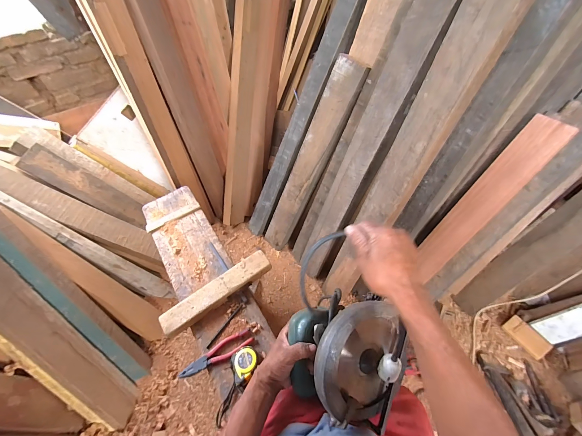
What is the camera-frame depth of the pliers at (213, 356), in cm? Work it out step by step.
Edge pixels: (180, 379), (256, 327)
Physical size across the view ≈ 23.0 cm
Size in pixels = √((256 - 180)² + (379 - 327)²) = 92 px
Focal length ≈ 260 px
Distance = focal length × physical size / size in pixels = 260 × 23.0 / 92 = 65.0 cm
